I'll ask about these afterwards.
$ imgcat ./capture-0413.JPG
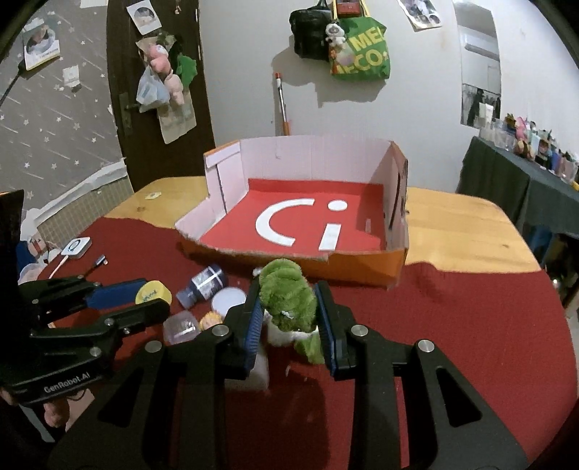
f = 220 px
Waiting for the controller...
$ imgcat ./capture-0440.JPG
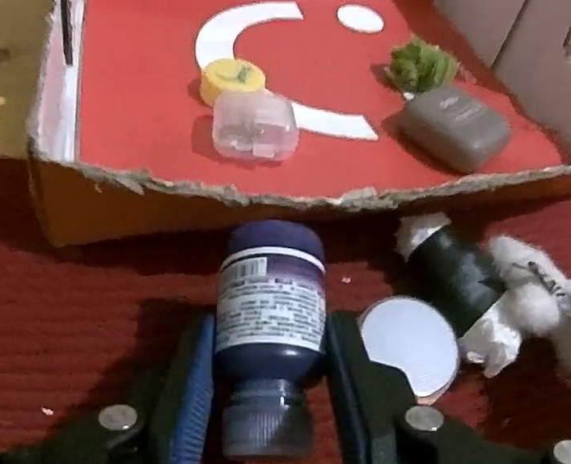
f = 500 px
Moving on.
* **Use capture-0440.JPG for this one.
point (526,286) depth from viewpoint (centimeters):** 15.8
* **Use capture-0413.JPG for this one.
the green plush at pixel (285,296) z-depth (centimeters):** 9.6
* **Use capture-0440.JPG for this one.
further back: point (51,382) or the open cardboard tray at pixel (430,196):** open cardboard tray at pixel (430,196)
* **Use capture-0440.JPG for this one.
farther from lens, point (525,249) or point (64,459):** point (525,249)
